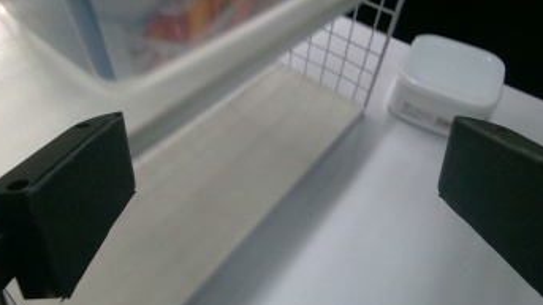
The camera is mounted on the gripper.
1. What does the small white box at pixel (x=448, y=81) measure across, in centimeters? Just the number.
10.9
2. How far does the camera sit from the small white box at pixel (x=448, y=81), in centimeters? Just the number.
39.8
